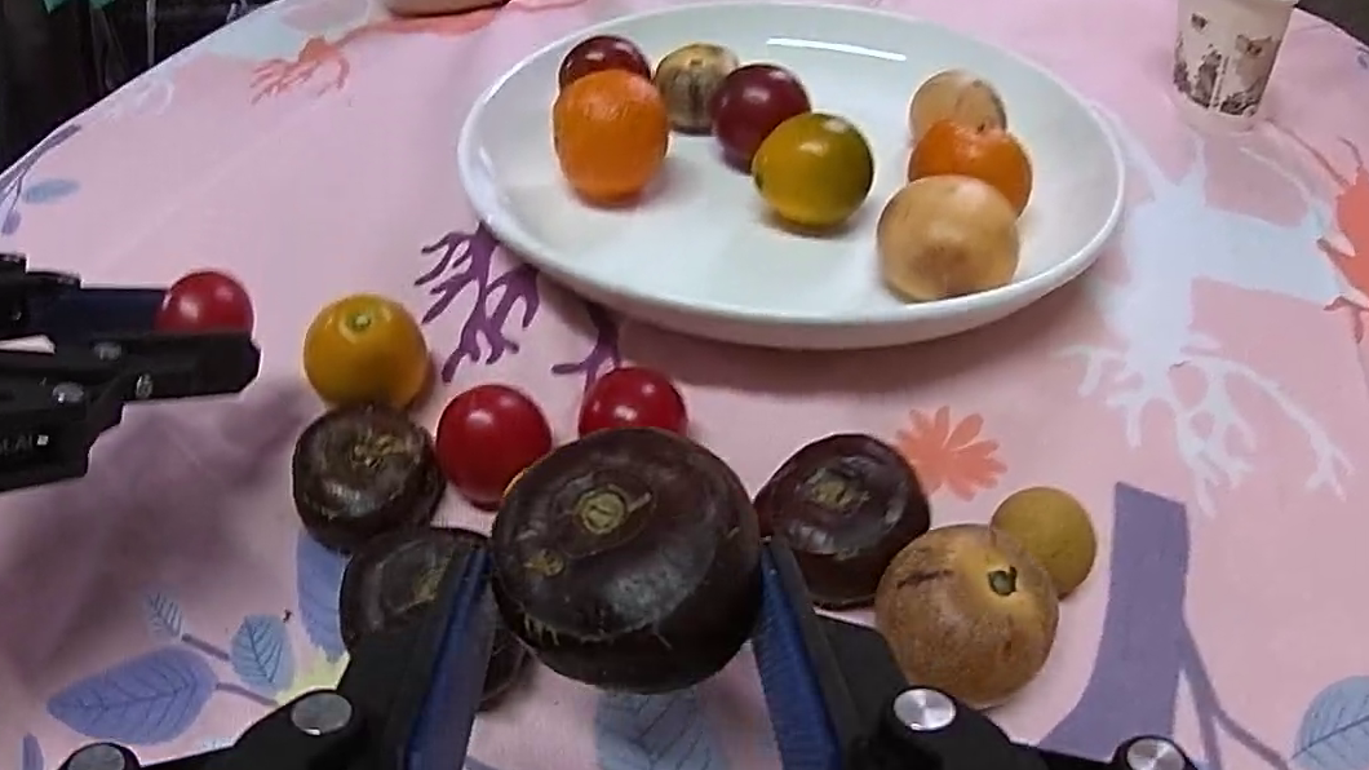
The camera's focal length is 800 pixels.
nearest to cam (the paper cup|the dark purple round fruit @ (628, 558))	The dark purple round fruit.
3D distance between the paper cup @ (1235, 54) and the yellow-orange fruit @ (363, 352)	409 mm.
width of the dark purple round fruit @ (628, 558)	39 mm.
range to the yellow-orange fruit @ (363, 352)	212 mm.
